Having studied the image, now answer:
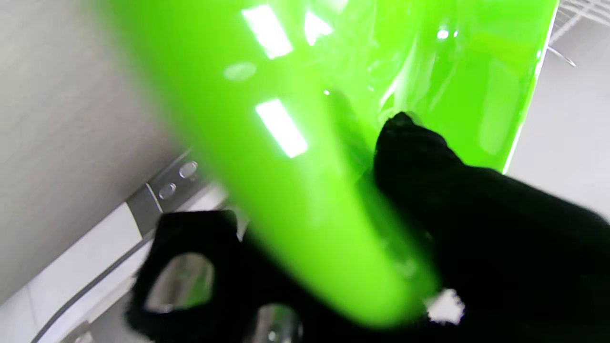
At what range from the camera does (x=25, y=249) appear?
31.6 cm

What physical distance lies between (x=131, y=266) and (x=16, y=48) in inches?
11.86

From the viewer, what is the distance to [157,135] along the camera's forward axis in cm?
31.1

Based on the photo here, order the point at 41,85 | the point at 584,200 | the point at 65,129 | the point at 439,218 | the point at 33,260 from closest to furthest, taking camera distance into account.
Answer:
the point at 439,218 → the point at 41,85 → the point at 65,129 → the point at 584,200 → the point at 33,260

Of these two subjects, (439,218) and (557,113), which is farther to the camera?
(557,113)

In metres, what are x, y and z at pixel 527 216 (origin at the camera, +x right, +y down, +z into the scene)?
(0.047, 0.010, 0.056)

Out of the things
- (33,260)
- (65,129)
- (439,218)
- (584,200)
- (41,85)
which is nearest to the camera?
(439,218)

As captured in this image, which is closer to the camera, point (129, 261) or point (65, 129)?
point (65, 129)

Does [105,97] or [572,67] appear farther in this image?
[572,67]

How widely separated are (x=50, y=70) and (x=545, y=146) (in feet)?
1.509

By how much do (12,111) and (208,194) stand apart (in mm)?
211

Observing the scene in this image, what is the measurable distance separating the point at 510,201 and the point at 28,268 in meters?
0.547

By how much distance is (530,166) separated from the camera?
28.9 centimetres

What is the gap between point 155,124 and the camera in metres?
0.292

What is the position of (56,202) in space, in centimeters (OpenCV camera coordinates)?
(-28.5, 3.7, 28.6)

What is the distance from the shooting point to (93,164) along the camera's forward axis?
0.278 metres

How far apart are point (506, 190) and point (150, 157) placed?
0.379m

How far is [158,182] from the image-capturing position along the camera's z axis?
15.25 inches

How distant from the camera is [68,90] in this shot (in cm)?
19.4

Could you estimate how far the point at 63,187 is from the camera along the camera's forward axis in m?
0.275

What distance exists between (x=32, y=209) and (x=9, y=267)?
0.133 m

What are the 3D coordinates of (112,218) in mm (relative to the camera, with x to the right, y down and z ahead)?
(-300, 75, 389)

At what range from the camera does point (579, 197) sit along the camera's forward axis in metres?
0.273
